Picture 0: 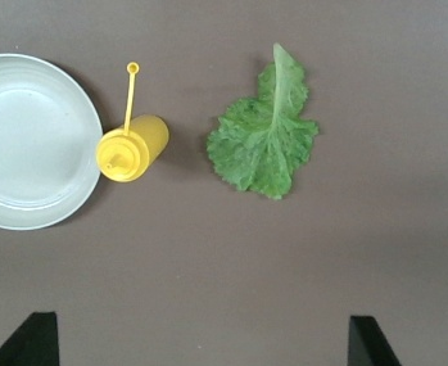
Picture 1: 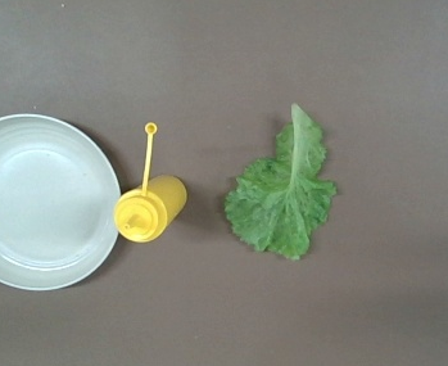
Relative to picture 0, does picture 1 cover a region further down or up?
Up.
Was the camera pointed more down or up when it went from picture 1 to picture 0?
Down.
